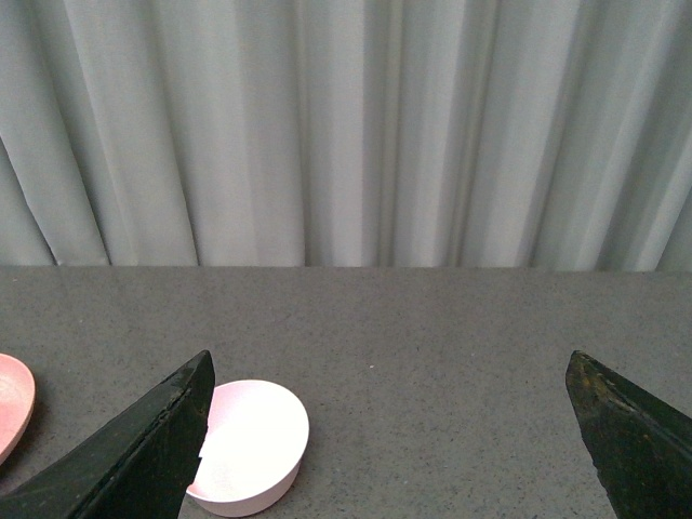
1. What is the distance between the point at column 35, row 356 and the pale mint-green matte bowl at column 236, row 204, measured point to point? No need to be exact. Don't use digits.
no pale mint-green matte bowl visible
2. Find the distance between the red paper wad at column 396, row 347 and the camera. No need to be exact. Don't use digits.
no red paper wad visible
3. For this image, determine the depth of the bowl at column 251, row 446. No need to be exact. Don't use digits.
forty-one centimetres
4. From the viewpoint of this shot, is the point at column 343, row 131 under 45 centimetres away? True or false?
false
